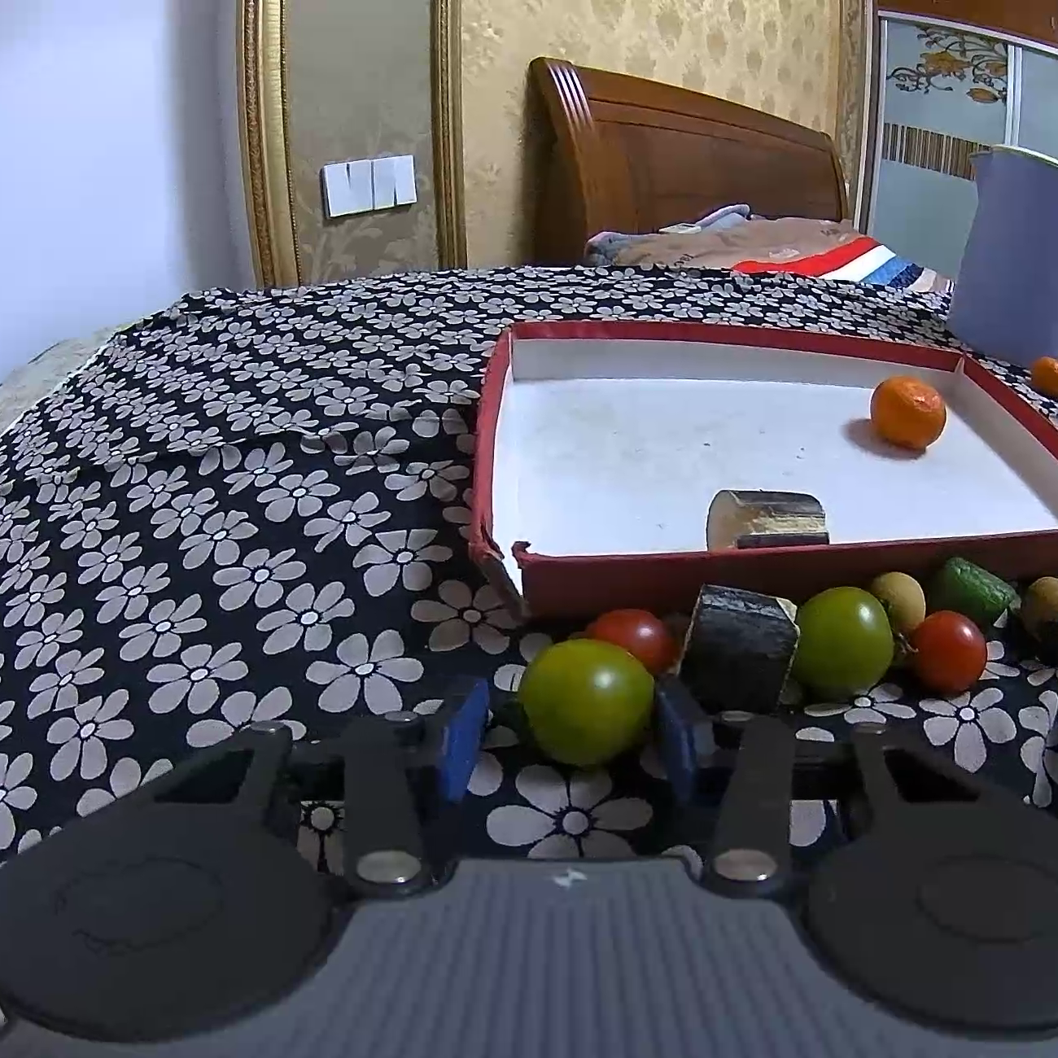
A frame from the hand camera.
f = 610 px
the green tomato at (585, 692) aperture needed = 30 mm
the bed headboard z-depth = 1209 mm
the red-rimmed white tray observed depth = 300 mm
